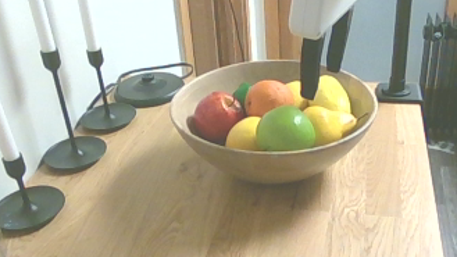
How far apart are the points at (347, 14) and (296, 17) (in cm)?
14.6
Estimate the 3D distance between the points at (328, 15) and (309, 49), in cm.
5.3
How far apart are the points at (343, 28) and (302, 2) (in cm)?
15.7
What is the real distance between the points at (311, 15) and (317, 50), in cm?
6.9
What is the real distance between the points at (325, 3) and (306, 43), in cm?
6.9
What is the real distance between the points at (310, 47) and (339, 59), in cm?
11.3
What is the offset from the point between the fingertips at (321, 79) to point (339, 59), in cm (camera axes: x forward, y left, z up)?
1.8, -2.7, 3.0
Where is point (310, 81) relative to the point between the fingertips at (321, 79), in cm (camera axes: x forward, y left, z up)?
-5.0, 2.1, -0.6
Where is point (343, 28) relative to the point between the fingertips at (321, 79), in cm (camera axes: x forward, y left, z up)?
-0.5, -2.8, 6.7
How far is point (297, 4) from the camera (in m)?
0.578
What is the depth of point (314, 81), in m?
0.667
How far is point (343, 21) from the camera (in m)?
0.711
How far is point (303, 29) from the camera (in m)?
0.587
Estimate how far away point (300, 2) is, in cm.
57.5
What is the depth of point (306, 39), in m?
0.633
